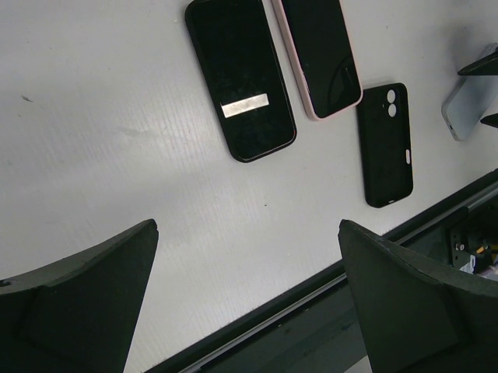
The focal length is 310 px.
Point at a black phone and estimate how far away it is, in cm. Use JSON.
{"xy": [229, 30], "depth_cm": 27.5}
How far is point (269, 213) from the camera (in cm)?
33.6
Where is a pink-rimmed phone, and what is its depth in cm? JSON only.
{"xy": [313, 29], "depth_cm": 31.0}
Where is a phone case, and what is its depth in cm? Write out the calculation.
Location: (384, 131)
Opposite edges: (380, 86), (390, 203)
Apparent span = sqrt((390 - 380)^2 + (203 - 86)^2) = 117 px
Actual span: about 15.1 cm
Distance = focal length * actual span / apparent span = 310 * 15.1 / 117 = 40.0 cm
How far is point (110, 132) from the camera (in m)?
0.256
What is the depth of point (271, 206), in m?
0.336
